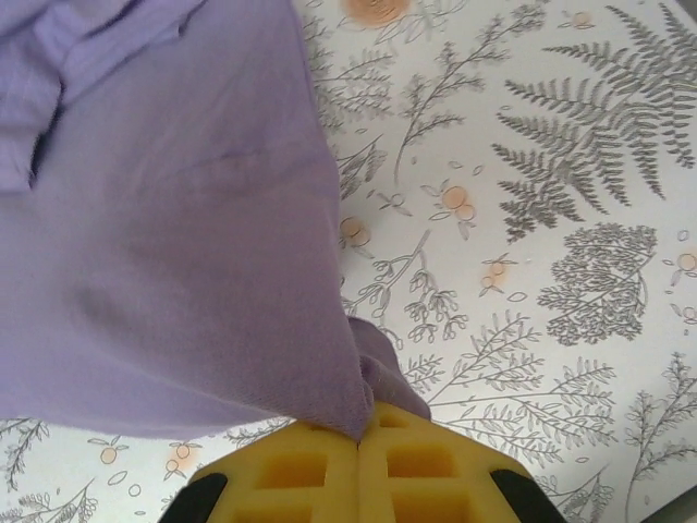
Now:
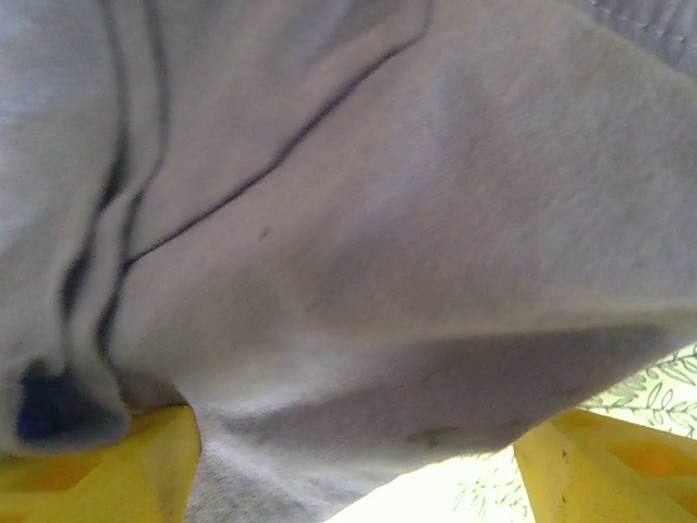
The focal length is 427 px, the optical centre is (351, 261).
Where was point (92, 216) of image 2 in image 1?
out of view
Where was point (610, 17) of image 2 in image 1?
out of view
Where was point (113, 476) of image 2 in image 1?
on the gripper
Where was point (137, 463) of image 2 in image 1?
on the gripper
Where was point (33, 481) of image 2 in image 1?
on the gripper
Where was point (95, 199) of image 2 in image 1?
out of view
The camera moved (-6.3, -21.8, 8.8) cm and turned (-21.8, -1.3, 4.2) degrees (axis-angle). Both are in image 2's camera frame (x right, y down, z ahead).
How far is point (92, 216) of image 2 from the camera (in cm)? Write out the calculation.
Match in image 1: out of view, so can't triangulate
Estimated depth ≈ 7.9 cm
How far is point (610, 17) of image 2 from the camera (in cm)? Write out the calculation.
Match in image 1: out of view, so can't triangulate
Estimated depth ≈ 7.5 cm
